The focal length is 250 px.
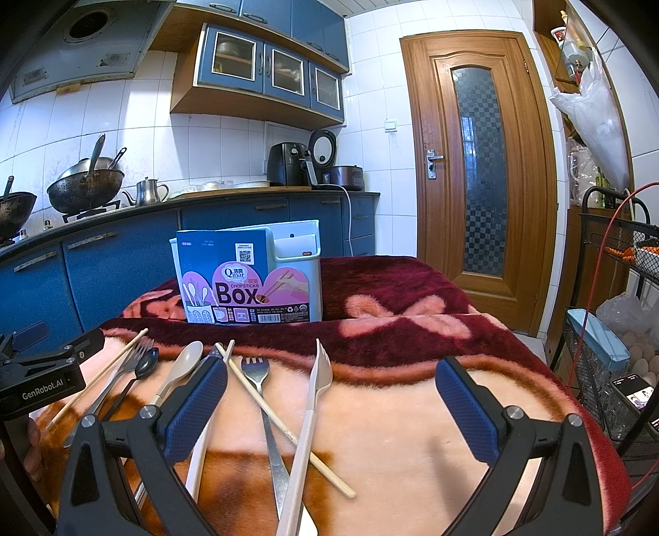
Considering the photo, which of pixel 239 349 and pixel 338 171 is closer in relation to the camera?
pixel 239 349

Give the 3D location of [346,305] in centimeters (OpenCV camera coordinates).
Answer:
(2.2, 2.6, 34.7)

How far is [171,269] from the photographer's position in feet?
2.100

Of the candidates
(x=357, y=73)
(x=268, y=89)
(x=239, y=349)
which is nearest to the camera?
(x=239, y=349)

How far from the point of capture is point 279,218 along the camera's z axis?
96.0 centimetres

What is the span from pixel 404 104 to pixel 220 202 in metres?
1.285

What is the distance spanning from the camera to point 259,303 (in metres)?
0.279

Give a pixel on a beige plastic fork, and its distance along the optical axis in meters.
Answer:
(313, 408), 0.153 meters

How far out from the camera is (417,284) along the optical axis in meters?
0.383

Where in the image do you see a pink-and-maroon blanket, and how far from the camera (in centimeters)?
(391, 412), 14.9 centimeters

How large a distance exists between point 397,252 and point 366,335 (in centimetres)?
141.9

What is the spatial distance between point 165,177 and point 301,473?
130.1cm

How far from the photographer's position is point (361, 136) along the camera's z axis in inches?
57.75

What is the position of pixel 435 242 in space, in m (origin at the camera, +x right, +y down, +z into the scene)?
(0.621, -0.260, 1.387)

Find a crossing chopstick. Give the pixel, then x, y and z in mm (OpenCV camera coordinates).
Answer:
[282, 426], at (-30, 87, 138)

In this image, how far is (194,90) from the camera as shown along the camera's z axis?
709 millimetres

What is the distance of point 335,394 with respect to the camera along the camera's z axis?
0.561ft

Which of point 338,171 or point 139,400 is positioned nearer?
point 139,400

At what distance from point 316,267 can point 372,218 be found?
139.1 centimetres

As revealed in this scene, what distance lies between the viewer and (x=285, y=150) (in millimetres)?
1156
